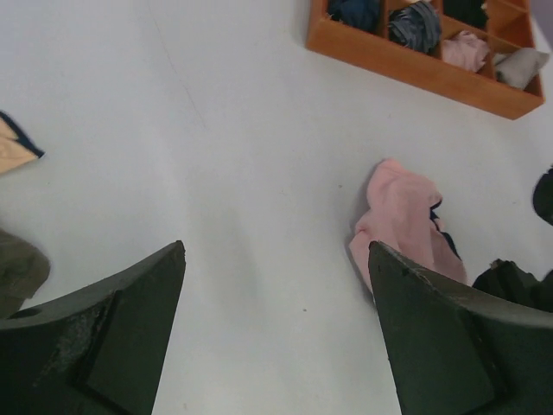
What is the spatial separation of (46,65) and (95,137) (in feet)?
0.295

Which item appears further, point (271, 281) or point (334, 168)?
point (334, 168)

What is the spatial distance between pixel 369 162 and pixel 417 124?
10.5cm

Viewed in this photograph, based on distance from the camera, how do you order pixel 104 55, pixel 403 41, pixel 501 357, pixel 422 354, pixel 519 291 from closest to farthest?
pixel 501 357
pixel 422 354
pixel 519 291
pixel 104 55
pixel 403 41

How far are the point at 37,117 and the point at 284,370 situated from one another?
33.2 cm

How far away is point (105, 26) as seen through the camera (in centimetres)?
36.2

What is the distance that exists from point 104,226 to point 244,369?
18.0 cm

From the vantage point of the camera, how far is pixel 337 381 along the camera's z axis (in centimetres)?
32.3

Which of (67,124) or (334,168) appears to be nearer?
(67,124)

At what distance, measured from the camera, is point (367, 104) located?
1.435ft

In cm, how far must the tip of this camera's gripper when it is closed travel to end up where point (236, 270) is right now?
18.6

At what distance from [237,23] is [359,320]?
37.6 centimetres

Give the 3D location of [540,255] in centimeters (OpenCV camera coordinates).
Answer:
(35.0, 6.1, 44.8)

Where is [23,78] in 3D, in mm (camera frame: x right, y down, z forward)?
(-246, -127, 322)

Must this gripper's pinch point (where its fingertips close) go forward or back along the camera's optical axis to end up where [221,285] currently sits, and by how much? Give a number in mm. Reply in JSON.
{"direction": "forward", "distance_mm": 169}

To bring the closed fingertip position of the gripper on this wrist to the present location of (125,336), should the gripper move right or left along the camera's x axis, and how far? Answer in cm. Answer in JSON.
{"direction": "left", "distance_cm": 4.1}

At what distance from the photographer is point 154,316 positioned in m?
0.113

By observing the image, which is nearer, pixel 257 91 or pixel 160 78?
pixel 160 78

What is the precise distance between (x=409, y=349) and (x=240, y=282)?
235 millimetres

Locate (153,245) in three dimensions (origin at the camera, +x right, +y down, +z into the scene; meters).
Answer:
(-0.117, 0.032, 0.312)

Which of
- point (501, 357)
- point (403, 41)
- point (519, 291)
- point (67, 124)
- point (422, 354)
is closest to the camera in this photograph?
point (501, 357)

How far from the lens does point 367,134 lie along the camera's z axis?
42.2 centimetres

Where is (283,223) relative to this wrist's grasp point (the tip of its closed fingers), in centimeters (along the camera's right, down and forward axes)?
(0.6, -0.4, 20.5)

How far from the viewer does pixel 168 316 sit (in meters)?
0.127

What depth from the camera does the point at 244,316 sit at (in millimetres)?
316

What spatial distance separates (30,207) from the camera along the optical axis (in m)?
0.292

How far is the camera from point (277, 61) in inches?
16.37
